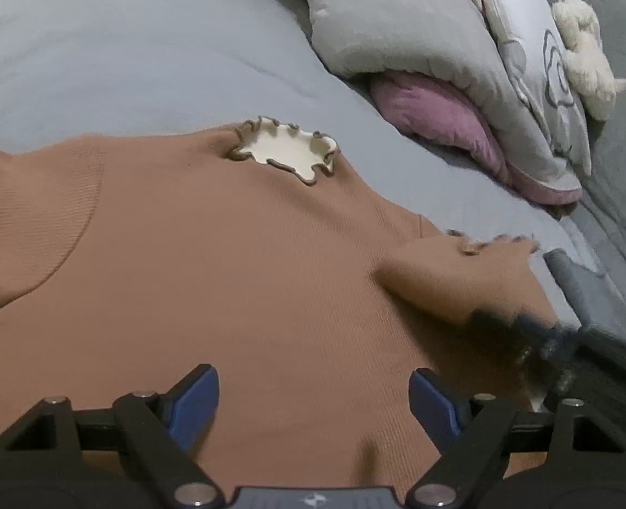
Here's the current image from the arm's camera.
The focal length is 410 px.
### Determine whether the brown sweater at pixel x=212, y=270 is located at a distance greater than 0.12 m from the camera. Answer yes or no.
Yes.

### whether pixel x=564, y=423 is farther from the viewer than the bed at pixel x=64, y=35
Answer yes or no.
No.

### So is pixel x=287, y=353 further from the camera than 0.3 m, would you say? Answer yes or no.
No.

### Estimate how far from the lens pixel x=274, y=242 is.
0.242 m.

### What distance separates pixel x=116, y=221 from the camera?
0.190 m.

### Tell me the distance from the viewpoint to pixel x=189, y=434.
0.106 m.

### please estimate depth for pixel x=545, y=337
0.172 m.

